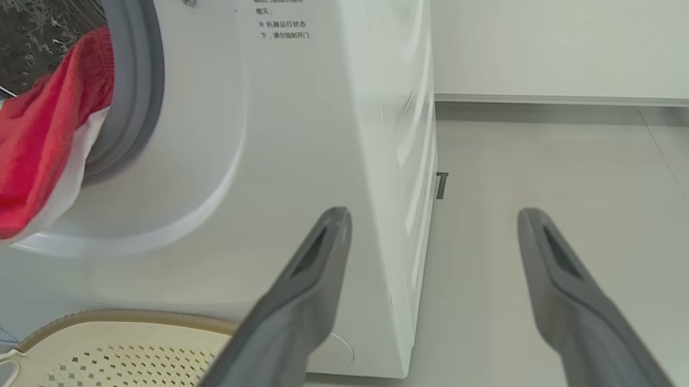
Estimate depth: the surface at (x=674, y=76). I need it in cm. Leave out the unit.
71.9

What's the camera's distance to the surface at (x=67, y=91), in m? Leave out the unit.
0.326

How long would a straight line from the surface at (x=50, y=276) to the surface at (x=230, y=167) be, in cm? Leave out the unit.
26.6

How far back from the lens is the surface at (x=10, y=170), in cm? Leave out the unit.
30.5

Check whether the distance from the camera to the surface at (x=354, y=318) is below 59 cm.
yep

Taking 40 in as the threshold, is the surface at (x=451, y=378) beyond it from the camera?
nope

